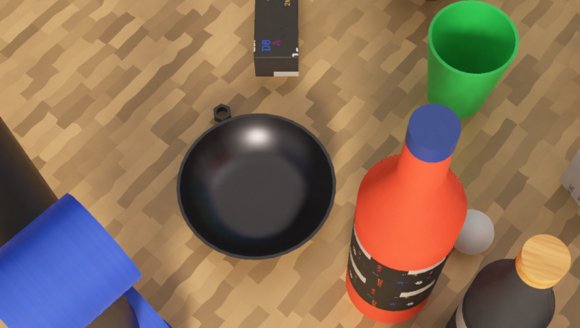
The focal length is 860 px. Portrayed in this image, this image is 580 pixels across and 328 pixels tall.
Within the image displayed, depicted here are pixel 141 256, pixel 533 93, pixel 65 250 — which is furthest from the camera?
pixel 533 93

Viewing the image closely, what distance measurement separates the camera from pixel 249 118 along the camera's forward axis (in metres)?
0.795

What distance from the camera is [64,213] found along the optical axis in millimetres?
462

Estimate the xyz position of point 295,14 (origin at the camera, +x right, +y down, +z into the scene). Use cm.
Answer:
(0.5, -14.7, 83.7)

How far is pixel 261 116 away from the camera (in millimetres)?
794

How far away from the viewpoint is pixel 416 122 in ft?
1.601

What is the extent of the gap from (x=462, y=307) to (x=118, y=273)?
29.1cm

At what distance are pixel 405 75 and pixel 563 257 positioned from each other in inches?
14.07

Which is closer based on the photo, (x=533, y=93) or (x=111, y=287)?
(x=111, y=287)

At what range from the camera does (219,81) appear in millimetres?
849

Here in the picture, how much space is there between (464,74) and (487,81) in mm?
27

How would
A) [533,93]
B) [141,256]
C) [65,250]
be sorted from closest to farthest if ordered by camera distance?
[65,250]
[141,256]
[533,93]

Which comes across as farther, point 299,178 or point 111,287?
point 299,178

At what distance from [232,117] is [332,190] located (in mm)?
118

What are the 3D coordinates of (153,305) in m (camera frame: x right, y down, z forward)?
(-0.120, 0.125, 0.755)

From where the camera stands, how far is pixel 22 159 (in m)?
0.537

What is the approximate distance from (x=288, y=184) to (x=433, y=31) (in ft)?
0.630

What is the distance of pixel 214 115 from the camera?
2.701ft

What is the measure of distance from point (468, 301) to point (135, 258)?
0.311 meters

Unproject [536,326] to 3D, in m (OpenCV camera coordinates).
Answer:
(0.170, 0.113, 0.591)

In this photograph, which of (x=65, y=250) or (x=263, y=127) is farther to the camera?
(x=263, y=127)

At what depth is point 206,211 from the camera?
0.779 m

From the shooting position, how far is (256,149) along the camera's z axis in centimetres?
80.8
